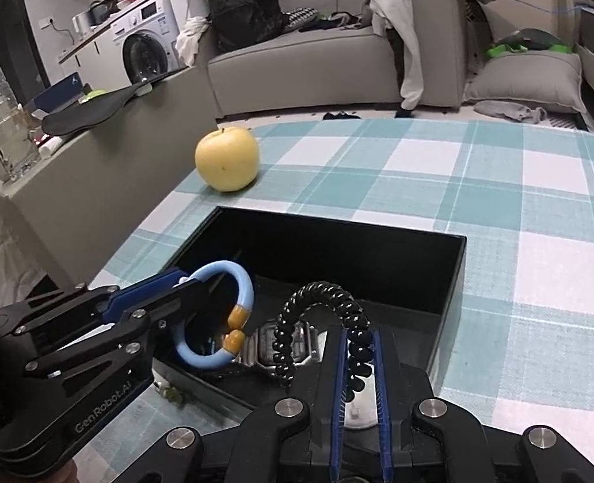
Looking through the camera, pixel (278, 451) is about six centimetres away.
The camera is separated from pixel (313, 391) by nine centimetres.
The picture puts pixel (128, 12) at a depth of one hundred seventy-seven centimetres.
The z-distance from the camera to pixel (516, 226) is twenty-five centimetres.
Comparing pixel (243, 445) and pixel (100, 83), the smaller distance from the camera belongs to pixel (243, 445).
Pixel (514, 292) lies at roughly twenty-one centimetres from the camera.
